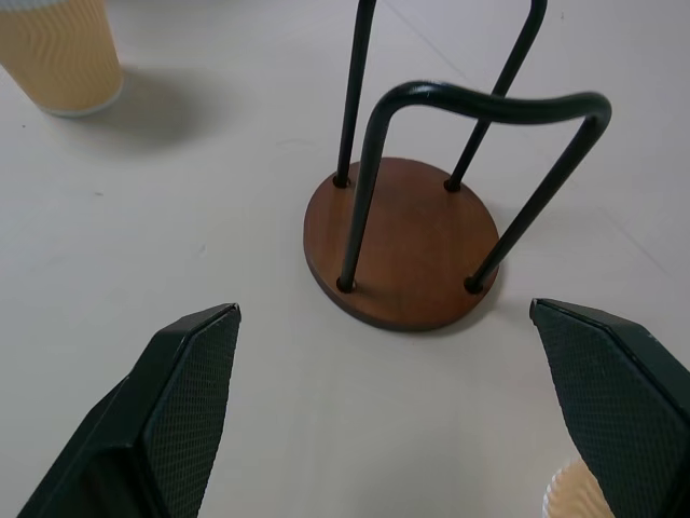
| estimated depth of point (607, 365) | 7.4 centimeters |
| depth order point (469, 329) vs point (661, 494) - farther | point (469, 329) |
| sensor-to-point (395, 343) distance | 20.1 centimeters |
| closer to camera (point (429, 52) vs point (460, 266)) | point (460, 266) |
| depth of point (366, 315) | 20.1 centimeters |
